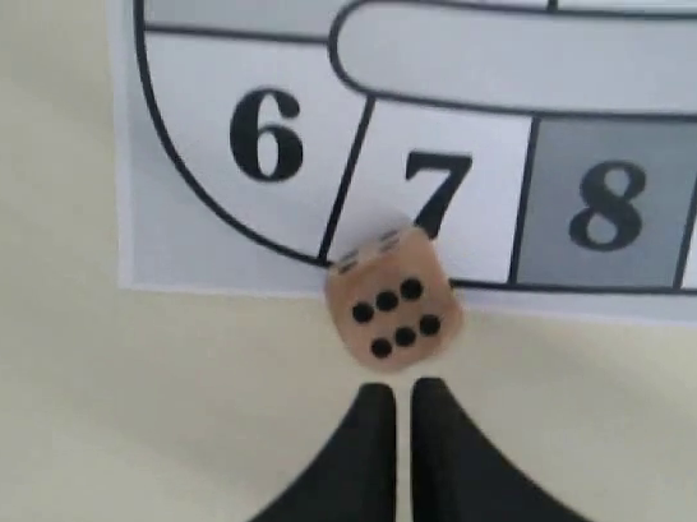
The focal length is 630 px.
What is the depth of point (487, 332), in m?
0.184
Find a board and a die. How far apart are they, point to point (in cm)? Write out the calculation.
Board: at (587, 152), depth ≈ 16.8 cm
Die: at (395, 306), depth ≈ 15.1 cm
Gap in the image plane ≈ 6.6 cm
Depth gap = 16.8 − 15.1 = 1.7 cm
Total distance = √(gap in the image plane² + depth gap²) = √(6.6² + 1.7²) = 6.8 cm
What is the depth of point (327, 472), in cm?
8.3
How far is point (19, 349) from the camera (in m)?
0.188
